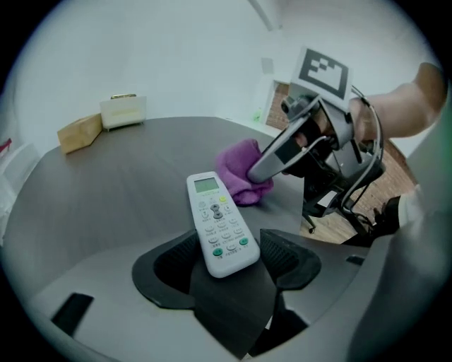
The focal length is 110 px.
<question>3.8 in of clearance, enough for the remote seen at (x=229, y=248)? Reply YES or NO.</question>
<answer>YES</answer>
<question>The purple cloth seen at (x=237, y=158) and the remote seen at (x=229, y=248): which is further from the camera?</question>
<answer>The purple cloth</answer>
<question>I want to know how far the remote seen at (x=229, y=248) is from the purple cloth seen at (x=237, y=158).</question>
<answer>0.107 m</answer>
